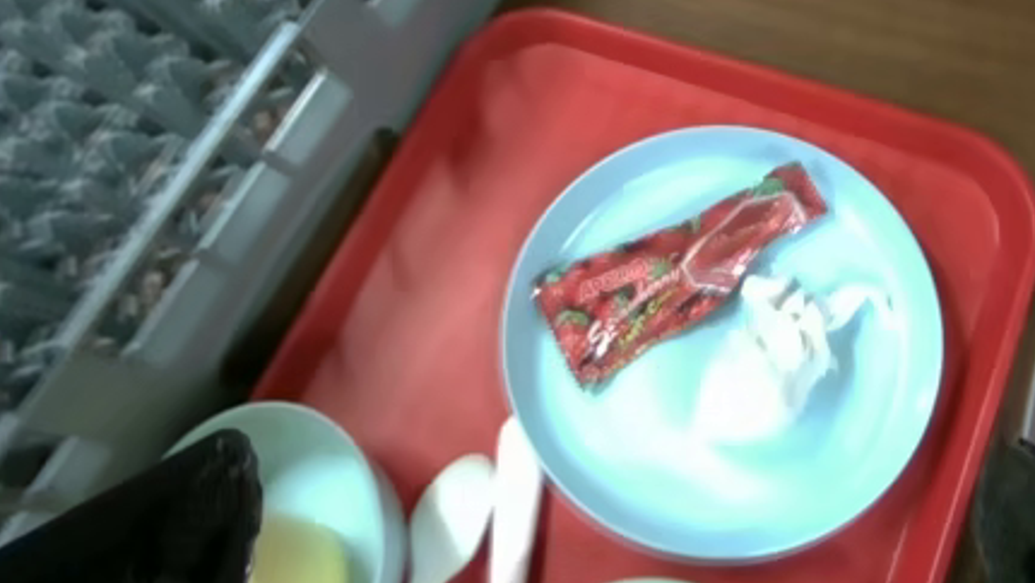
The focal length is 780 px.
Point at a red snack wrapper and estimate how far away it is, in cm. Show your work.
Pixel: (636, 292)
Endpoints: (556, 336), (819, 194)
Span in pixels = √((819 − 556)² + (336 − 194)²) = 299 px
True span ≈ 13.4 cm
Depth = focal length × true span / span in pixels = 780 × 13.4 / 299 = 35.0 cm
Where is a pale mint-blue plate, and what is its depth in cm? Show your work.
Pixel: (711, 502)
Endpoints: (504, 344), (942, 344)
Span in pixels = 942 − 504 = 438 px
True span ≈ 18.4 cm
Depth = focal length × true span / span in pixels = 780 × 18.4 / 438 = 32.8 cm
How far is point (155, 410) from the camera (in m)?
0.34
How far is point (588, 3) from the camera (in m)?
0.44
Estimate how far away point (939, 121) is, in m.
0.35
